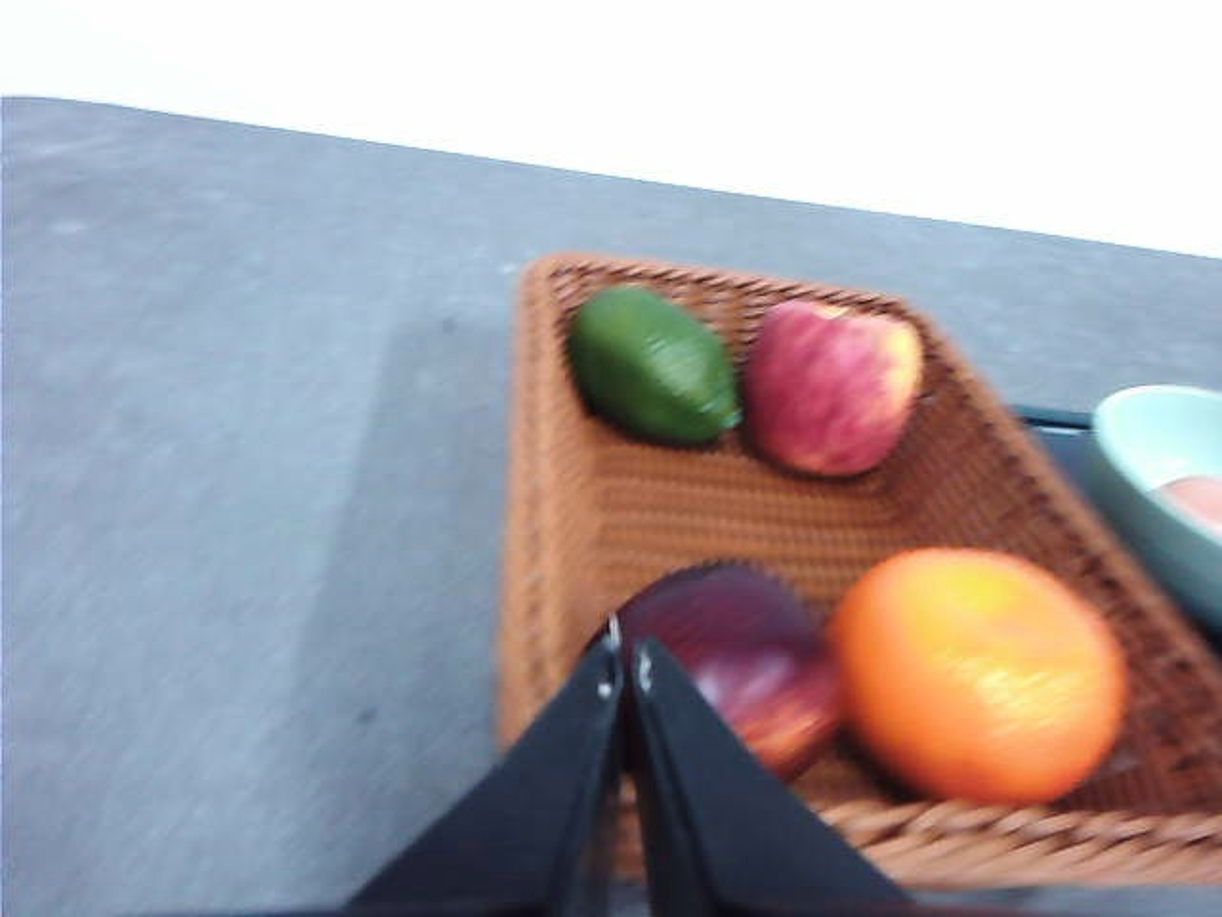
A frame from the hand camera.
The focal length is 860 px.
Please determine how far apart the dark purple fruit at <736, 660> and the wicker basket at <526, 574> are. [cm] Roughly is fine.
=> Roughly 6 cm.
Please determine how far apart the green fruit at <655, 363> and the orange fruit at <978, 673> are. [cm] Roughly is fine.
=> Roughly 18 cm.
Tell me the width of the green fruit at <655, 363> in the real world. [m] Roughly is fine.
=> Roughly 0.06 m.
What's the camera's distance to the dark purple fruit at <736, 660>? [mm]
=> Roughly 208 mm.
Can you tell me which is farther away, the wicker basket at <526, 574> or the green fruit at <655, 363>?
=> The green fruit.
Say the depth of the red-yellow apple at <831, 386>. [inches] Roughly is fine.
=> Roughly 13 in.
